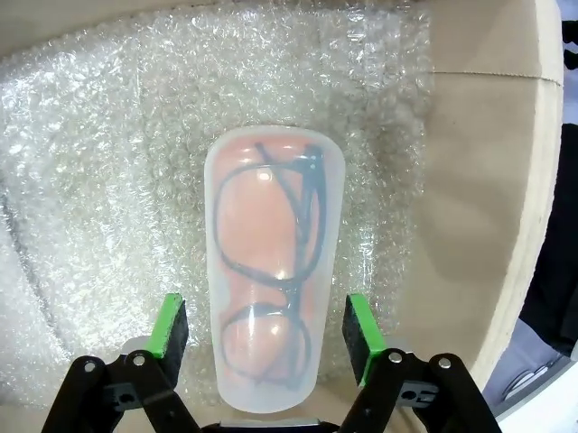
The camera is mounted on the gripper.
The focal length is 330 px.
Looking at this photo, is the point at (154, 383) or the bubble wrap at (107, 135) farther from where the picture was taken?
The bubble wrap at (107, 135).
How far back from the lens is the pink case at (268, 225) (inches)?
5.1 inches.
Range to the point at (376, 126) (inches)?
5.7 inches.
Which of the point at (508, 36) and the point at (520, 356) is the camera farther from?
The point at (520, 356).
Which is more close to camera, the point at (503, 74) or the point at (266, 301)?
The point at (503, 74).
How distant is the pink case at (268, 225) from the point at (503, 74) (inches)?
4.2 inches.
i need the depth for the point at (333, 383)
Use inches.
8.5 inches.
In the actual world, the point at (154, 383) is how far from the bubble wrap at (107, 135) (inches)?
4.4 inches.
